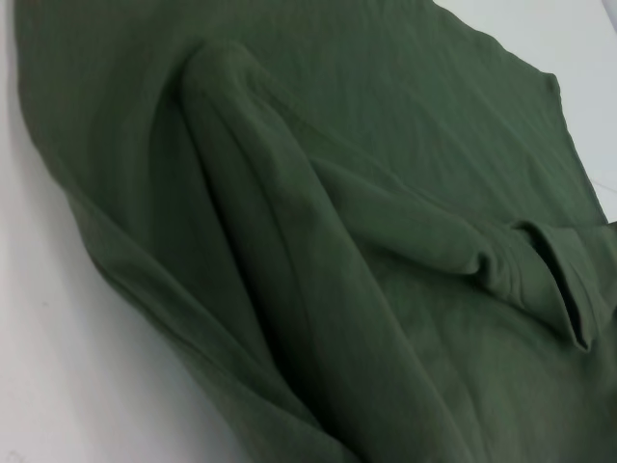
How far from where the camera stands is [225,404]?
21.8cm

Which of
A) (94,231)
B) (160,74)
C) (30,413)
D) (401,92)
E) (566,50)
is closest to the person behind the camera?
(30,413)

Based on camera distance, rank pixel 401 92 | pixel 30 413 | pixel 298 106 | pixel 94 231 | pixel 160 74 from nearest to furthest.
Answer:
1. pixel 30 413
2. pixel 94 231
3. pixel 160 74
4. pixel 298 106
5. pixel 401 92

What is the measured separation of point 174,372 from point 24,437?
5.3cm

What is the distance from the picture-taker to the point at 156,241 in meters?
0.228

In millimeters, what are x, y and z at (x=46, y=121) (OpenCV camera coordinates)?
(-96, -43, 223)

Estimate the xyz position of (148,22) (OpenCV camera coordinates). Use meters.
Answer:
(-0.072, -0.100, 0.277)

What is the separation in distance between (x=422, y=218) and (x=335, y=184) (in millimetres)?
61

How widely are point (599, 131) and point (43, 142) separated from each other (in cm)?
60.4

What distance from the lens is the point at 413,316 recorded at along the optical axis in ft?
1.015

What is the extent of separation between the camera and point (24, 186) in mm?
208

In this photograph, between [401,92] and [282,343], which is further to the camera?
[401,92]

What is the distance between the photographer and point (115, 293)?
0.696 ft

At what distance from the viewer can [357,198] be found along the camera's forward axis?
0.309 m

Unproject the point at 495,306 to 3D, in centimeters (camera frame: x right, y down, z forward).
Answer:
(11.8, 4.3, 36.1)

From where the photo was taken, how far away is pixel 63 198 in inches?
8.49

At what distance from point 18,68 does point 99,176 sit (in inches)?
1.99

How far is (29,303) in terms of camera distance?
19.2 centimetres

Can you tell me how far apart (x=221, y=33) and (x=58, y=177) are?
132mm

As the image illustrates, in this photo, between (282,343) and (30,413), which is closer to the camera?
(30,413)

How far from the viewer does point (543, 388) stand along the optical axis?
35.4 cm

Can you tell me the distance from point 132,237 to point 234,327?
0.173ft

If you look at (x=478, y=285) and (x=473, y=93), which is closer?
(x=478, y=285)
